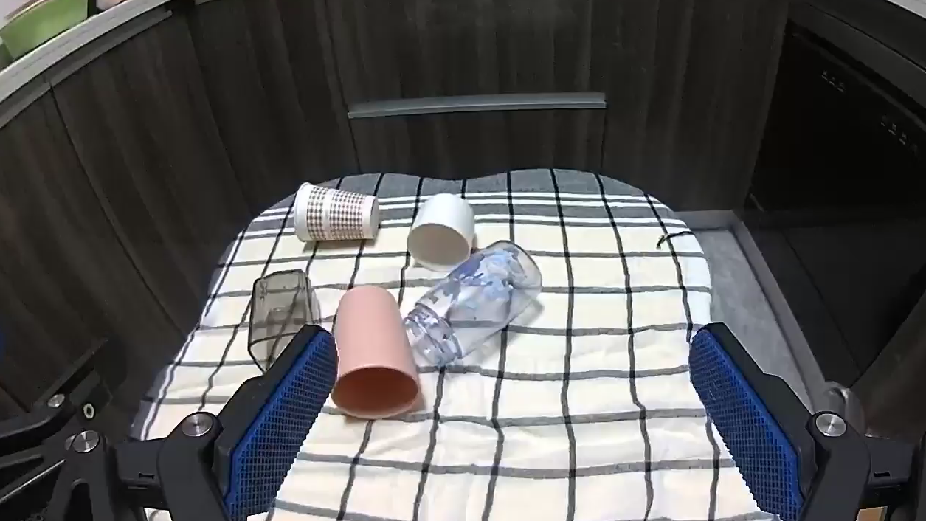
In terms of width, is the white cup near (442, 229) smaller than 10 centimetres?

yes

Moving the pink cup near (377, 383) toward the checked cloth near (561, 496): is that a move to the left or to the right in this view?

right

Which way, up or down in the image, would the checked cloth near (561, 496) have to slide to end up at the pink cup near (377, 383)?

up

